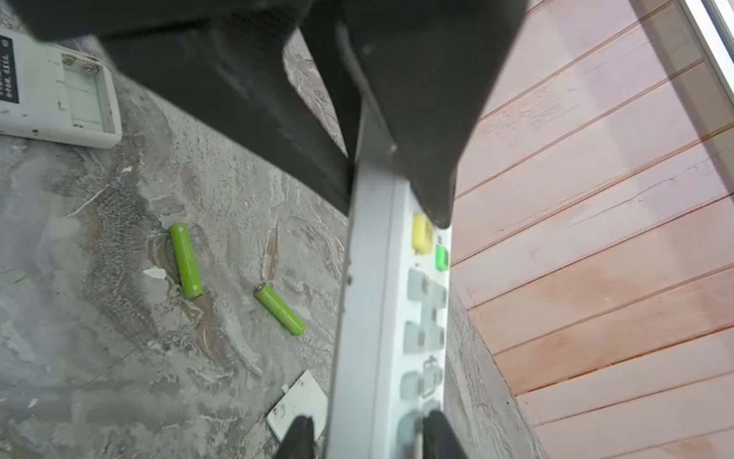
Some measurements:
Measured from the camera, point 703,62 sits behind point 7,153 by 242mm.
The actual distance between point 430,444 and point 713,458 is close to 683mm.
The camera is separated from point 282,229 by 343mm.
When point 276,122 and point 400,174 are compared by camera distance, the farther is point 400,174.
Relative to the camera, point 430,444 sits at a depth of 88mm.
